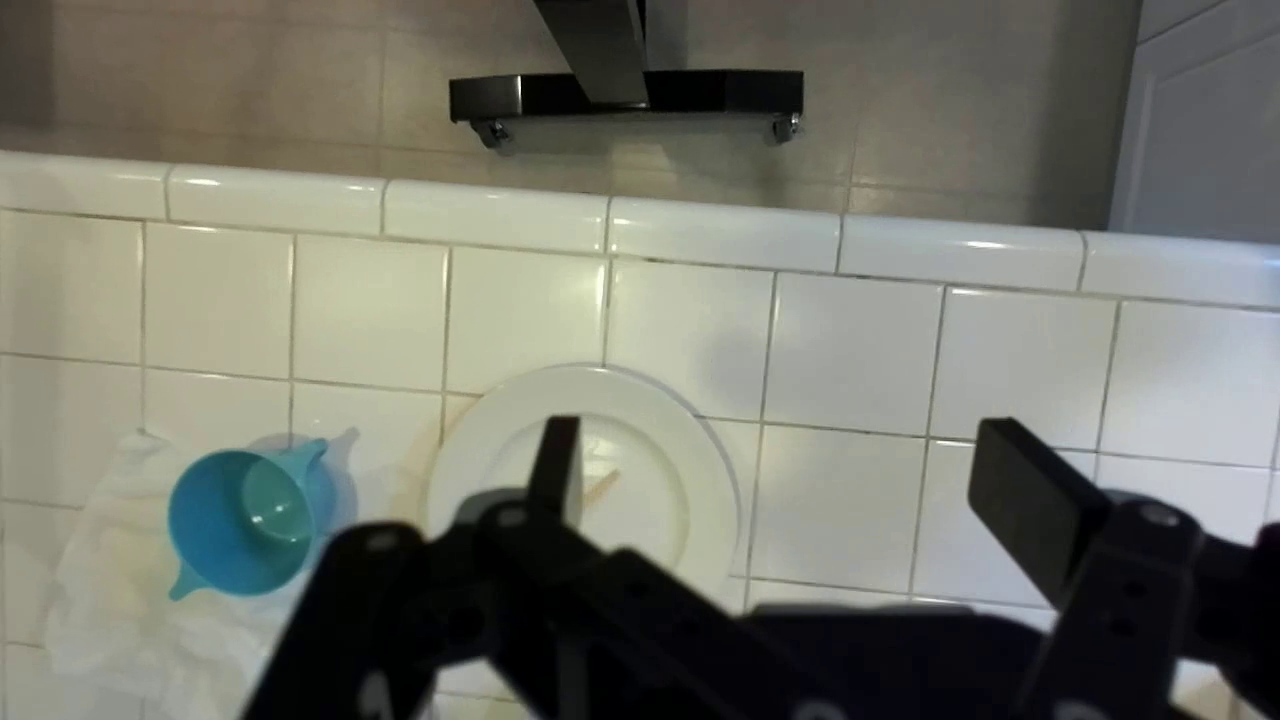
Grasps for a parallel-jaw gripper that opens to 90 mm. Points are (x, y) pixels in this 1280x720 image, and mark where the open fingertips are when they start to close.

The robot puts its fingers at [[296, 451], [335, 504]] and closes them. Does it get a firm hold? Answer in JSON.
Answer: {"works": false, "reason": "too_narrow"}

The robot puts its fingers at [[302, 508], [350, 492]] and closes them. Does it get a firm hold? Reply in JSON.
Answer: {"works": true}

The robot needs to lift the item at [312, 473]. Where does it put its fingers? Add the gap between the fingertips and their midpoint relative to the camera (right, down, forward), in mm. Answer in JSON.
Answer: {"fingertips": [[282, 428], [349, 527]], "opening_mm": 80, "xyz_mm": [-218, 77, 490]}

